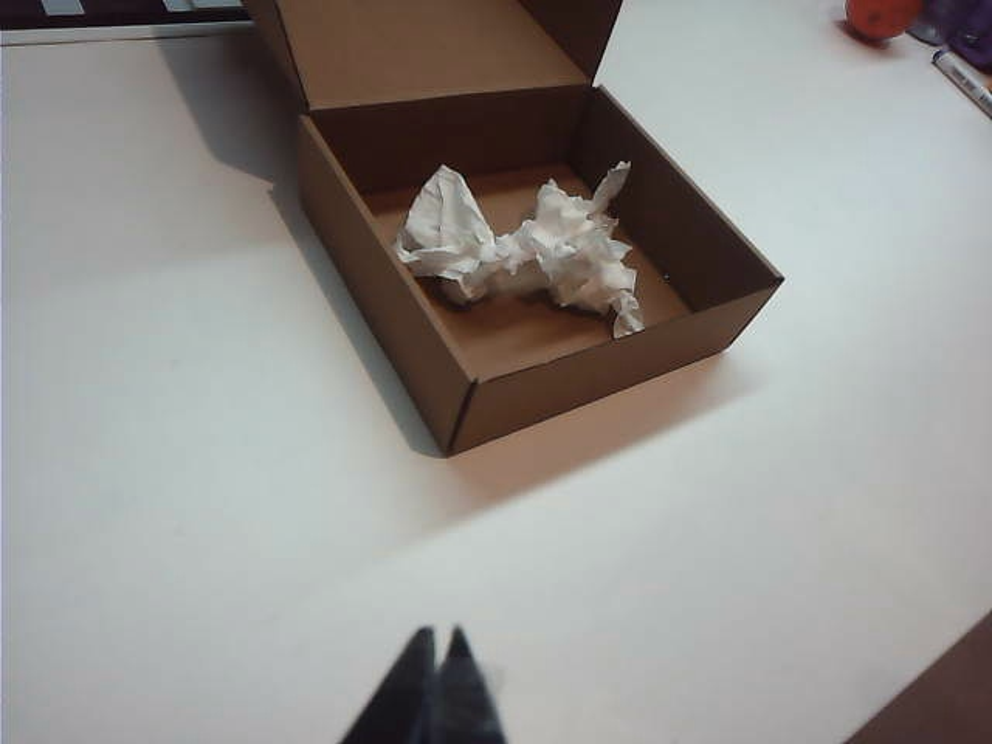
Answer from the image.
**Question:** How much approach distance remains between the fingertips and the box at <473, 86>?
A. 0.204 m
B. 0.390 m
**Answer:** B

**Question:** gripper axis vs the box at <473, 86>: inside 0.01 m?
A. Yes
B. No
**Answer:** B

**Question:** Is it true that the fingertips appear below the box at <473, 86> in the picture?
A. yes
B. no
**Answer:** A

